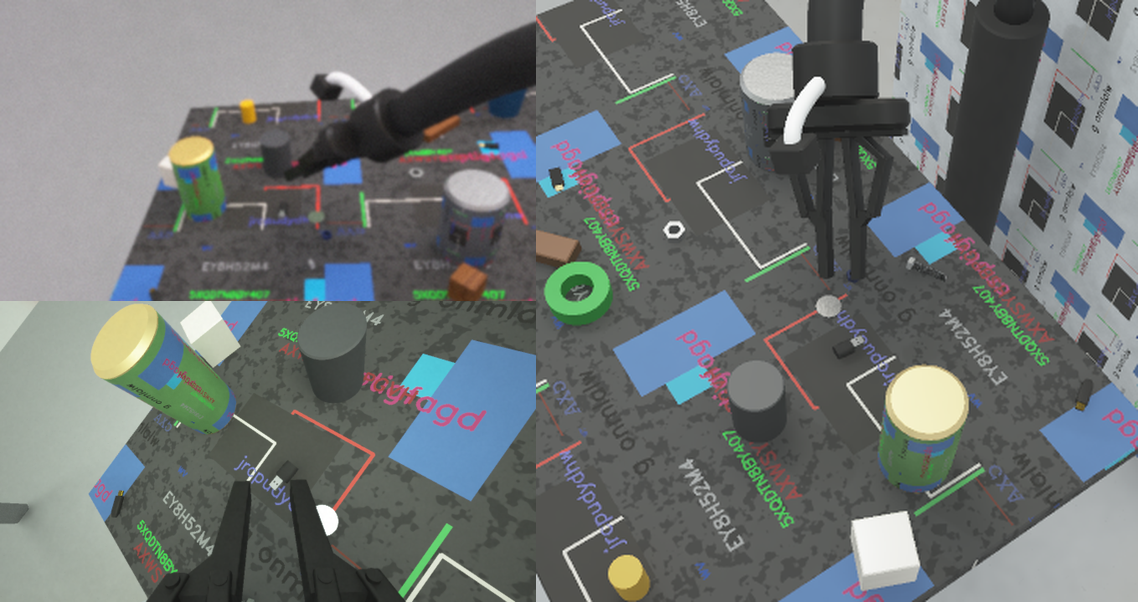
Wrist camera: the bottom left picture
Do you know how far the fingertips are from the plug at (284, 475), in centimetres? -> 7.7 centimetres.
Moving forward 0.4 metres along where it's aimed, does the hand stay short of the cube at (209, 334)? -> No
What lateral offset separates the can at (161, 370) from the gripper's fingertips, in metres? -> Just about 0.081 metres left.
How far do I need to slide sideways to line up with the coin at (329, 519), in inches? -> Looks like 2.0 inches right.
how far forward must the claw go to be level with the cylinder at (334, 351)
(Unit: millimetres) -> Estimated 67 millimetres.
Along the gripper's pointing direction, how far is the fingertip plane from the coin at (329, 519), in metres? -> 0.038 metres ahead.
